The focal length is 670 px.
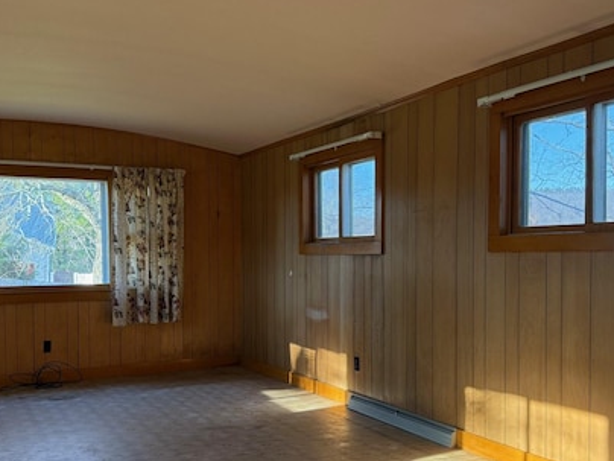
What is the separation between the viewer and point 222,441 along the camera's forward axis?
4.24 meters

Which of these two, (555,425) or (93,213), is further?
(93,213)

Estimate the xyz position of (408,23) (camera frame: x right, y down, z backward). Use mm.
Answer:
(507, -1039, -3463)

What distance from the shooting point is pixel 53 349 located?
635 cm

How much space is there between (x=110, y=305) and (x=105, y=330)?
264 mm

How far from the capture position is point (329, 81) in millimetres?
4557

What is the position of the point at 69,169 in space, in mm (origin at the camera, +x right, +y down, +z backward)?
(-2338, -594, -6509)

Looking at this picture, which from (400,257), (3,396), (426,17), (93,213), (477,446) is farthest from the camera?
(93,213)

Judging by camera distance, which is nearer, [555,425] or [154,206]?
[555,425]

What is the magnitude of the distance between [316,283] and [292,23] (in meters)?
2.82

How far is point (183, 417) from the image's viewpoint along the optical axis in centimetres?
490

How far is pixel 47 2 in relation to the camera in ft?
10.7

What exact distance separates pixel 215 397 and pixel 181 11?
3.37 meters

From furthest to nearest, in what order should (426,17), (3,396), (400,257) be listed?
(3,396) → (400,257) → (426,17)

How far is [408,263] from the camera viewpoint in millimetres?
4702

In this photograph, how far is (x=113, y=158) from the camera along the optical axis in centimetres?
673

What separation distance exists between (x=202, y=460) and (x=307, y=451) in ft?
2.15

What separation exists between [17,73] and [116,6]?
1.63 metres

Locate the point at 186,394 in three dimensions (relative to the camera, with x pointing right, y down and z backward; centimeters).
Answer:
(-106, 144, -573)

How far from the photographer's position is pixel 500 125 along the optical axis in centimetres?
396

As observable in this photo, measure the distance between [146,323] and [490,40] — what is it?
14.8 feet

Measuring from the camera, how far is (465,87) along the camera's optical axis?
4.23 m

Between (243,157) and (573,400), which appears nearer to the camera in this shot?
(573,400)
